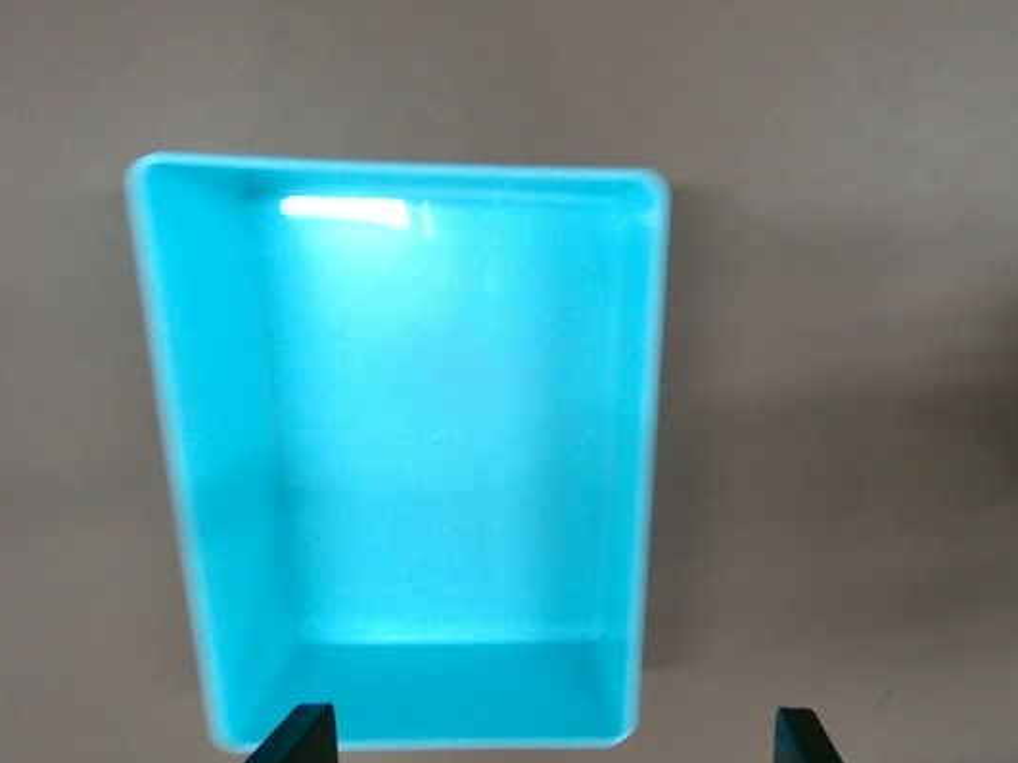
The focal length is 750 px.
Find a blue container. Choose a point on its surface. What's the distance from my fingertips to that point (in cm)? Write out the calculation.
Where the fingertips would meet: at (555, 749), depth ≈ 16.4 cm
Blue container: at (407, 355), depth ≈ 46.1 cm
Forward = object depth − fingertip depth = 46.1 − 16.4 = 29.7 cm
Right of the fingertips ≈ -11.1 cm
Down from the fingertips ≈ -13.2 cm
Straight-line distance = √(forward² + right² + down²) = √(29.7² + (-11.1)² + (-13.2)²) = 34.3 cm
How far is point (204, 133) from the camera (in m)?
0.414
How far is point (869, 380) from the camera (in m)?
0.491
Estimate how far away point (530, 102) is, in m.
0.422
